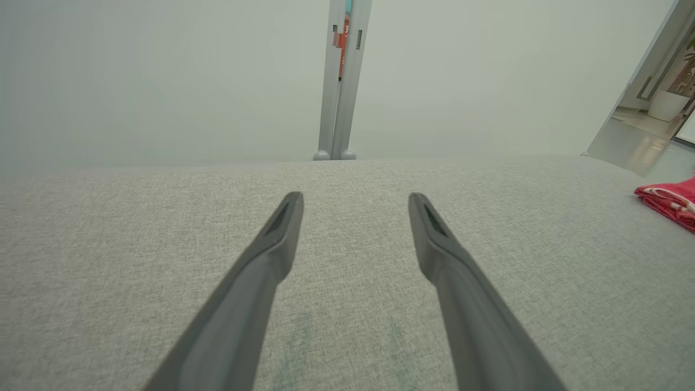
**From the viewpoint of this shot, is pixel (316, 239) under 0.4 metres away?**
yep

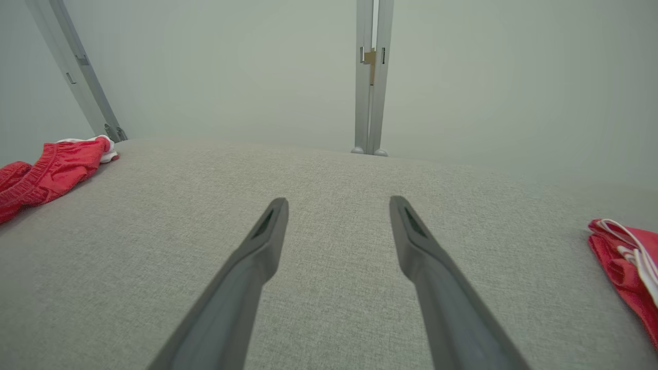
**From the viewpoint of this shot, is pixel (60, 193) under 0.17 metres away?**
nope

